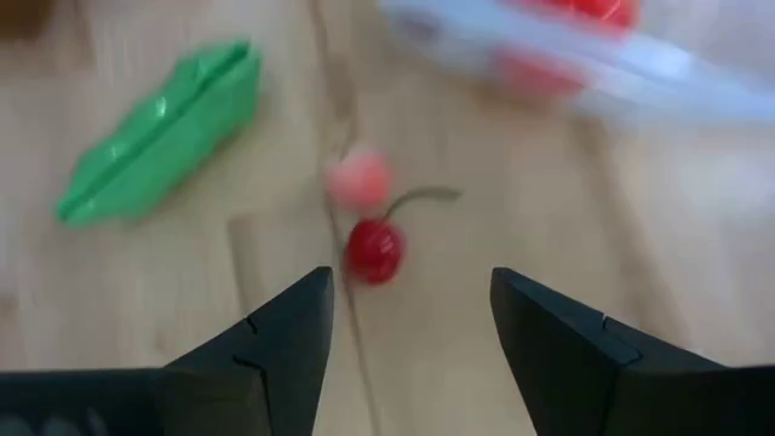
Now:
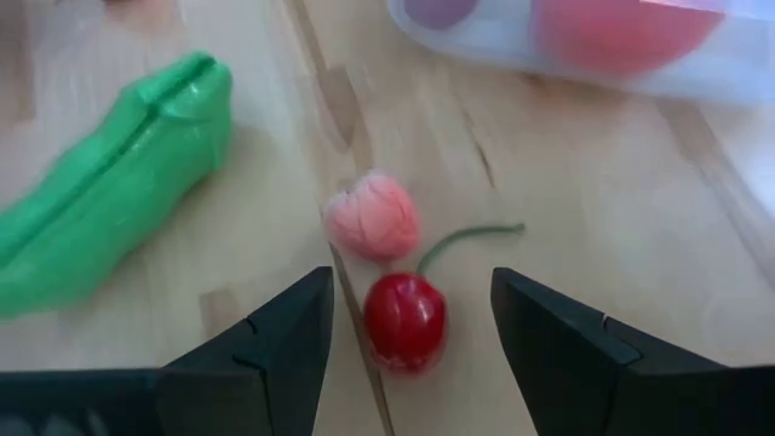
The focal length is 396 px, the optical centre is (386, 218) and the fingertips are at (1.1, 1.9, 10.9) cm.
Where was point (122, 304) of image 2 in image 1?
[168, 223]
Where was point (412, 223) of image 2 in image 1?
[383, 185]
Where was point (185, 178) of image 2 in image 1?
[221, 134]
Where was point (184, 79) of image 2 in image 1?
[228, 61]
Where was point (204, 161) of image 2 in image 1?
[235, 123]
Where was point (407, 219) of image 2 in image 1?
[380, 183]
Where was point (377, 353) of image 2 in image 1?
[351, 269]
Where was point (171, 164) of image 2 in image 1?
[214, 124]
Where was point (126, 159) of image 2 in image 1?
[184, 119]
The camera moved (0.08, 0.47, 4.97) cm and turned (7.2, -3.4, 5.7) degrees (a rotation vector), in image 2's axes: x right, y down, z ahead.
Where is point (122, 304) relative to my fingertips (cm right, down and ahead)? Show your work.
Same point in image 1: (168, 223)
Lens distortion: small
Without the rotation = (168, 223) rotated by (-7.2, 3.4, -5.7) degrees = (199, 292)
Disparity in x = 199 - 122 = 77 px
Pixels from centre = 199 - 386 = -187 px
Depth = (focal length × move right - pixels from centre × move ahead) / disparity = (396 × 0.08 - (-187) × 4.97) / 77 = (31.68 - (-929.39)) / 77 = 961.07 / 77 = 12.5 cm
Right of the camera = (x - centre x) × depth / focal length = (122 - 386) × 12.5 / 396 = -8.3 cm
Down from the camera = (y - centre y) × depth / focal length = (304 - 218) × 12.5 / 396 = 2.7 cm
From the fingertips = (right, down, depth) - fingertips = (-8.3, 2.7, 12.5) - (1.1, 1.9, 10.9) = (-9.4, 0.8, 1.6) cm
Is that point where the fingertips would close? no
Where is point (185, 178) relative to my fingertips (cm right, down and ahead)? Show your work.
Same point in image 1: (221, 134)
Lens distortion: small
Without the rotation = (221, 134) rotated by (-7.2, 3.4, -5.7) degrees = (246, 201)
Disparity in x = 246 - 185 = 61 px
Pixels from centre = 246 - 386 = -140 px
Depth = (focal length × move right - pixels from centre × move ahead) / disparity = (396 × 0.08 - (-140) × 4.97) / 61 = (31.68 - (-695.8)) / 61 = 727.48 / 61 = 11.9 cm
Right of the camera = (x - centre x) × depth / focal length = (185 - 386) × 11.9 / 396 = -6.0 cm
Down from the camera = (y - centre y) × depth / focal length = (178 - 218) × 11.9 / 396 = -1.2 cm
From the fingertips = (right, down, depth) - fingertips = (-6.0, -1.2, 11.9) - (1.1, 1.9, 10.9) = (-7.1, -3.1, 1.0) cm
Is that point where the fingertips would close? no
